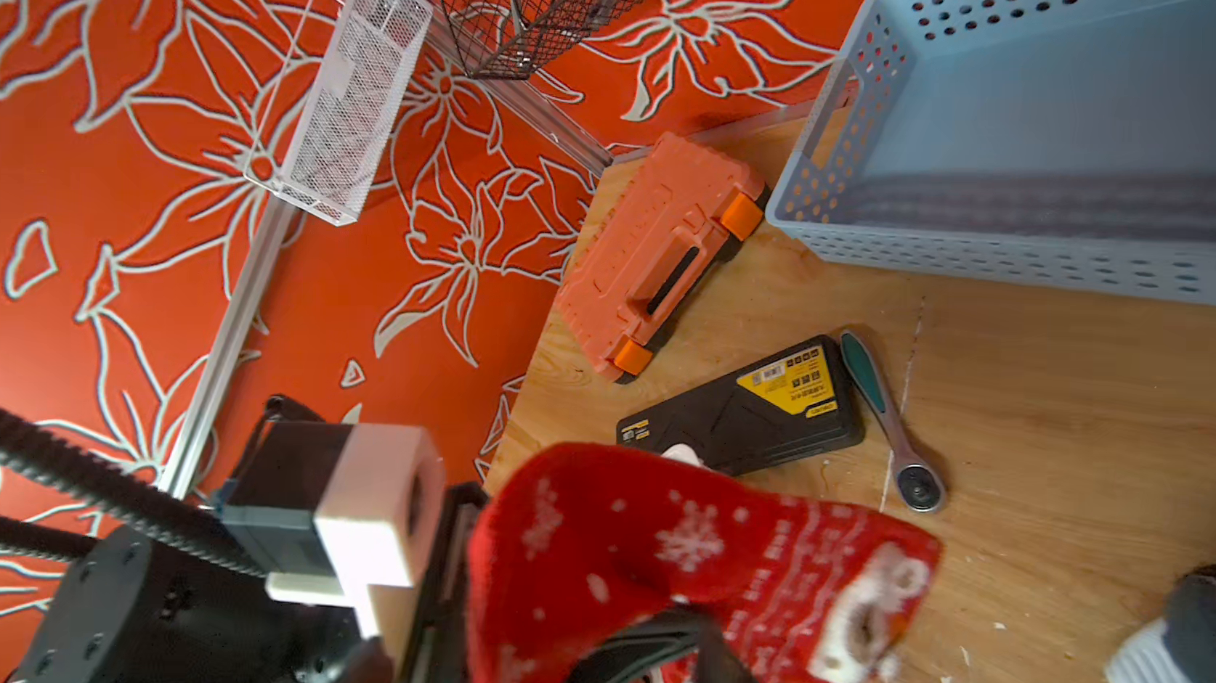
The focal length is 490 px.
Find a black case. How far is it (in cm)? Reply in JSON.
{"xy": [744, 434], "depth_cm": 44.8}
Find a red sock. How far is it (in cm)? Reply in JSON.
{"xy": [813, 591], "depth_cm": 15.1}
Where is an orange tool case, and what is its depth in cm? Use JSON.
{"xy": [686, 213], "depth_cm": 55.5}
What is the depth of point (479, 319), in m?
0.839
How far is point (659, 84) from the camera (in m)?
0.653
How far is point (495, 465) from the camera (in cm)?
82.7
